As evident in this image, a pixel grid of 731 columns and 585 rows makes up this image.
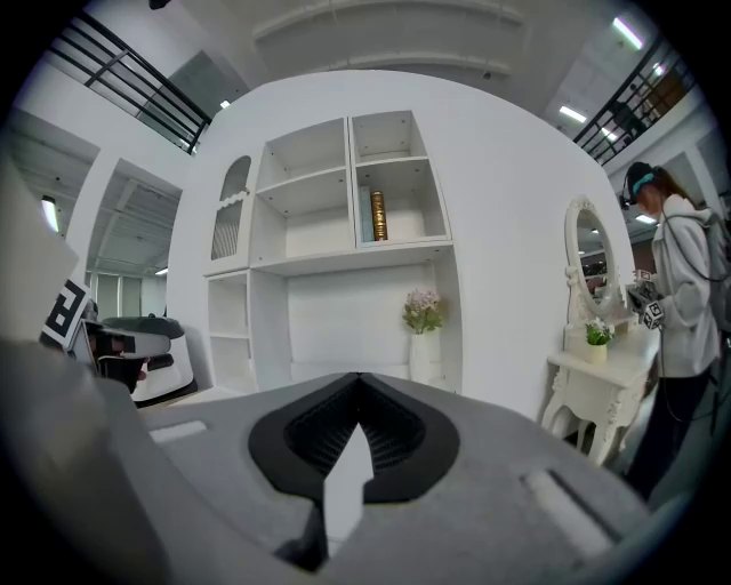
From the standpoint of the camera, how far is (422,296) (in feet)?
1.925

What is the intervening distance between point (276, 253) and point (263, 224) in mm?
144

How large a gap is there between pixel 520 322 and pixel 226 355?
137.4 centimetres

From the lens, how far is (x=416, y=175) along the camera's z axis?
57.4cm

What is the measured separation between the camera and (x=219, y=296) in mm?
667

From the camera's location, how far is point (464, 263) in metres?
0.683

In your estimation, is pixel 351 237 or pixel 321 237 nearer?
pixel 351 237

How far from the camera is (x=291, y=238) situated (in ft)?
2.660

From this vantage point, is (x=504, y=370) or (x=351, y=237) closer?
(x=351, y=237)

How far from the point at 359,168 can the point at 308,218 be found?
1.233 ft

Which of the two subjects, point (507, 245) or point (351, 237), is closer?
point (351, 237)

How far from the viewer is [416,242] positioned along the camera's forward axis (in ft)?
1.577

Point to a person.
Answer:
[676,287]

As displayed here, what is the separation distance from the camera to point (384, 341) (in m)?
0.721

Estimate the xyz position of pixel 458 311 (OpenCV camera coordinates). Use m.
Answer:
(0.281, 0.063, 0.470)

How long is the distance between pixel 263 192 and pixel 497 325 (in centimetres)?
114.6

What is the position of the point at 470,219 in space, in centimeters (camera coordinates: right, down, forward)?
(48.7, -32.1, 68.6)

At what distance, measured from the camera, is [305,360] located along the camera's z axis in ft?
2.524
